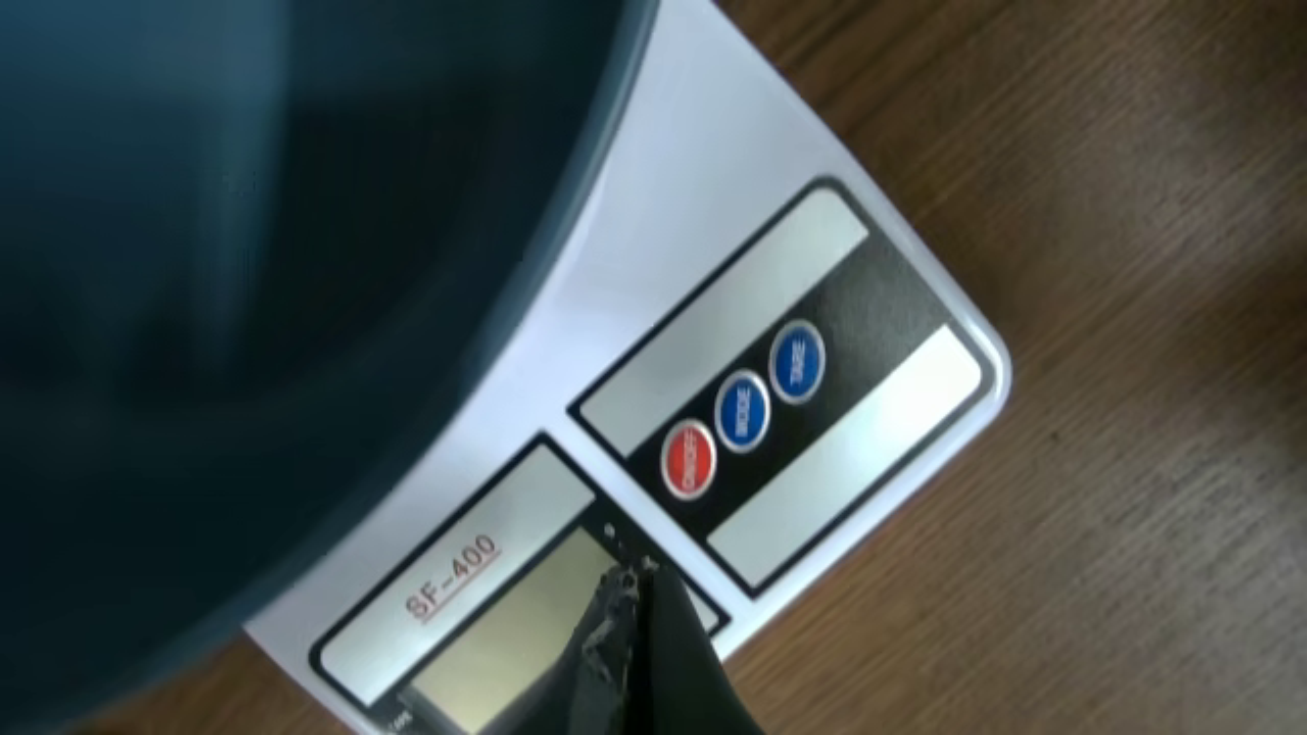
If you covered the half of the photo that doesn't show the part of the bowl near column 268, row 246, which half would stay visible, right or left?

left

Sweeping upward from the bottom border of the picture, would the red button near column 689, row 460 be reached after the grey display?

yes

